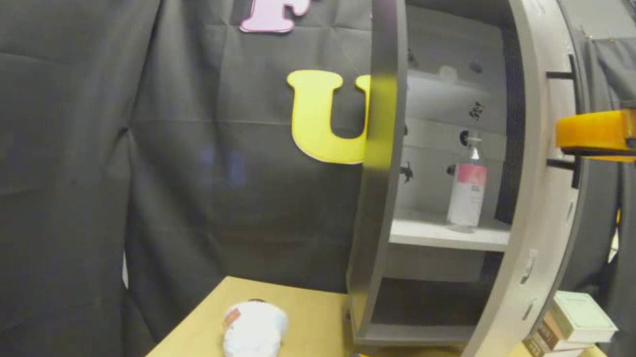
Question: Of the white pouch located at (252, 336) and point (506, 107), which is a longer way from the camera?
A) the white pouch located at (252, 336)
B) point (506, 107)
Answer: B

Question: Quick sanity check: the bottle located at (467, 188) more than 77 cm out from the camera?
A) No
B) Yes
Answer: A

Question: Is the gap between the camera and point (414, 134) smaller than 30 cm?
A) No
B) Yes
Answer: A

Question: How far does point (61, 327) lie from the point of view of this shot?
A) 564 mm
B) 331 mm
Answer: A

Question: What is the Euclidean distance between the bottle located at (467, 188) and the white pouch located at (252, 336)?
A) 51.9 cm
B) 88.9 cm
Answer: A

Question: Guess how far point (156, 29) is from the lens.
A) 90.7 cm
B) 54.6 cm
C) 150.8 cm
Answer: A

